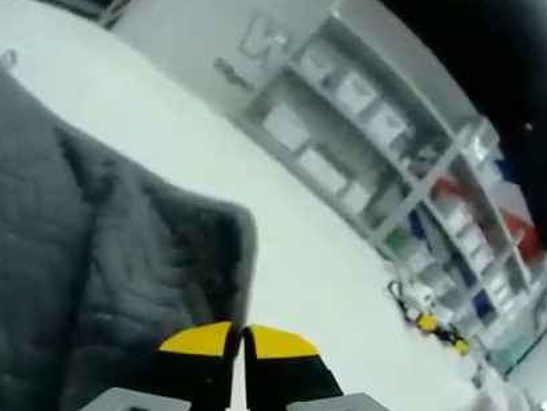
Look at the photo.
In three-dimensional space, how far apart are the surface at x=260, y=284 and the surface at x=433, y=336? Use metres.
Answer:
0.662 metres
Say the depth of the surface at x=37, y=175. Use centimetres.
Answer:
13.1 centimetres
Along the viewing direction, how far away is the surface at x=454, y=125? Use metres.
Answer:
2.301 metres
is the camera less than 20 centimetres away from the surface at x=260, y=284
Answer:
no
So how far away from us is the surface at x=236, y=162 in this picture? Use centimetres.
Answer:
57.6 centimetres
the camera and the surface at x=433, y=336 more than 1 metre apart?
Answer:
no
